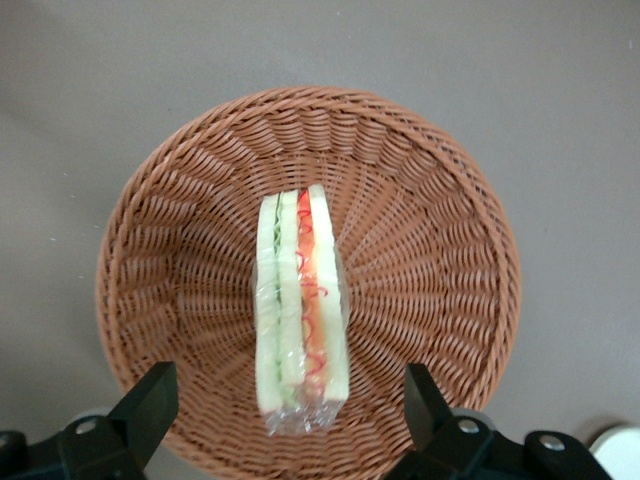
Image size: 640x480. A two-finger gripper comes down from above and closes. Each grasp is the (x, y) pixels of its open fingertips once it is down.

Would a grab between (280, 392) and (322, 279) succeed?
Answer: No

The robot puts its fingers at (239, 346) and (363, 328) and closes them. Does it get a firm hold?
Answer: Yes

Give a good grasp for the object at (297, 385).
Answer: [[226, 349], [375, 320]]

